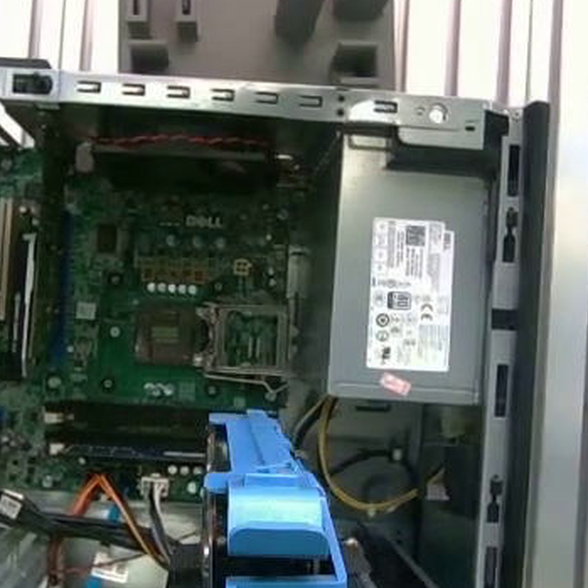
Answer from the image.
Q1. Can you estimate how wide the white printed sticker near column 411, row 248 actually is? No need to be exact.
A1. Measured across, the white printed sticker near column 411, row 248 comes to 4 cm.

Q2. Length of the white printed sticker near column 411, row 248 (longest side)? No need to be exact.
A2. The estimate for the length of the white printed sticker near column 411, row 248 is 8 cm.

Q3. Estimate the camera's range to the white printed sticker near column 411, row 248. No need to be exact.
A3. The distance between the lens and the white printed sticker near column 411, row 248 is 35 cm.

